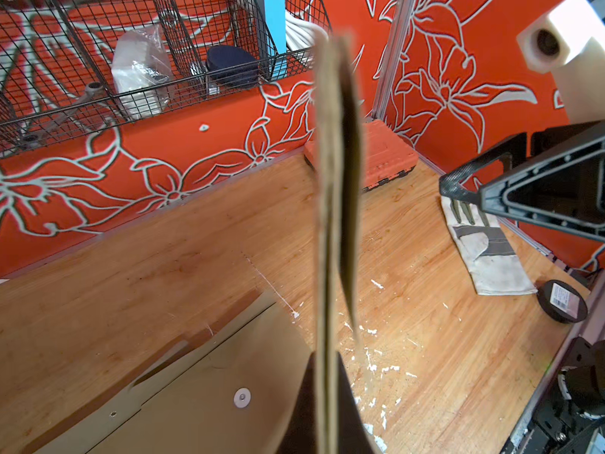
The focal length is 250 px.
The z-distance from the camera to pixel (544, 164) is 14cm.
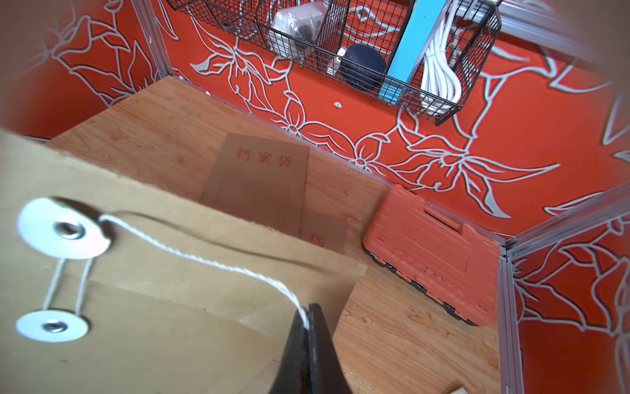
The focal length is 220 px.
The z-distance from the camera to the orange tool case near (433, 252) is 47cm.
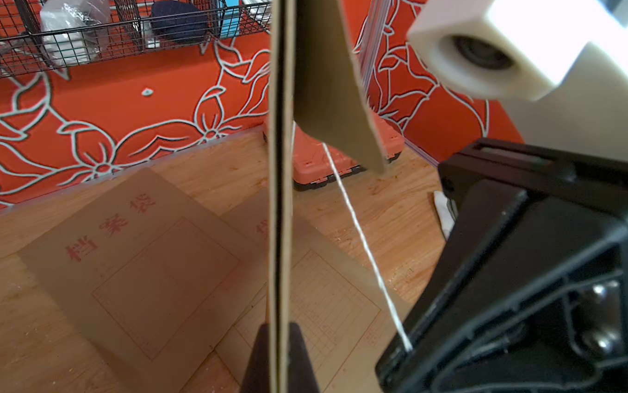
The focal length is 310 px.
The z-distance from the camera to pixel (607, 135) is 10cm.
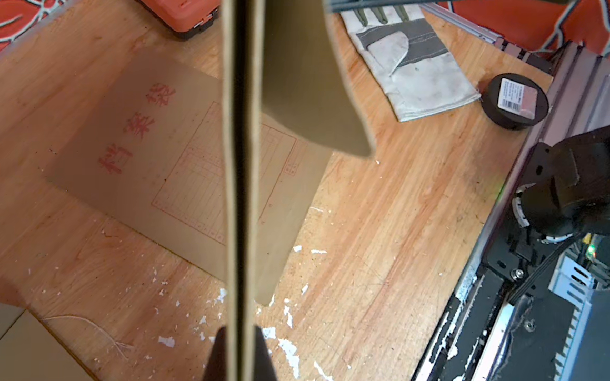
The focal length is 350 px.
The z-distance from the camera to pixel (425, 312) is 46cm.
